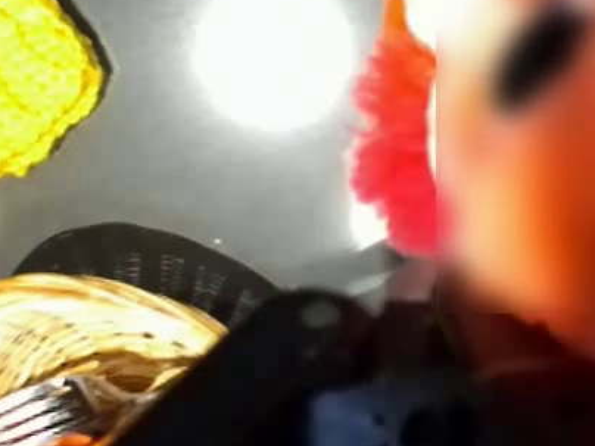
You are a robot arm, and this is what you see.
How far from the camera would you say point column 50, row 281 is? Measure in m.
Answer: 0.419 meters
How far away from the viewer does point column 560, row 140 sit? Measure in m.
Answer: 0.119 meters
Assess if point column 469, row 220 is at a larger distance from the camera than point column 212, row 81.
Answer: nope
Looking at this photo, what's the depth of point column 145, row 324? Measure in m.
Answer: 0.430 meters
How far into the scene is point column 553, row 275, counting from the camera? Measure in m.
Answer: 0.118 meters
